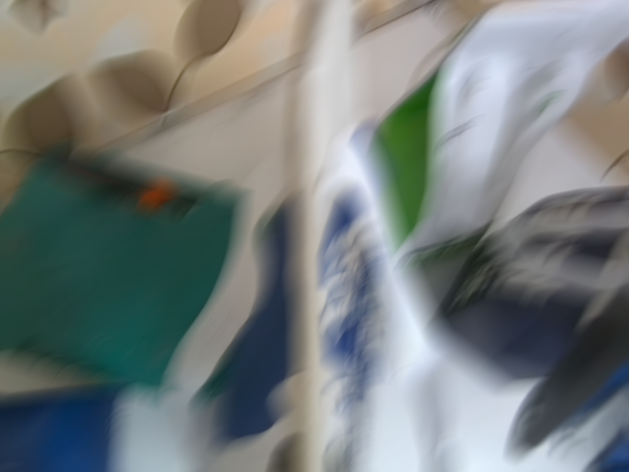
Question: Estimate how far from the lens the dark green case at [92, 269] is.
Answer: The depth is 12.0 inches.

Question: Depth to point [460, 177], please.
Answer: Approximately 10.3 inches.

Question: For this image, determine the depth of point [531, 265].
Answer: It's roughly 11.0 inches from the lens.

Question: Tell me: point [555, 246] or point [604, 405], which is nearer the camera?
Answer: Point [604, 405] is closest.

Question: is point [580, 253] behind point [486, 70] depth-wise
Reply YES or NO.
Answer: YES

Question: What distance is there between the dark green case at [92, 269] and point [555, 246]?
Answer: They're about 15.5 inches apart.

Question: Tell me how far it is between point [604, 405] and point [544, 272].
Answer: About 4.4 inches apart.

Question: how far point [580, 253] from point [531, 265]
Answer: About 1.3 inches, straight-line.

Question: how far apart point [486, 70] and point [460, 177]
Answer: About 2.7 inches, straight-line.

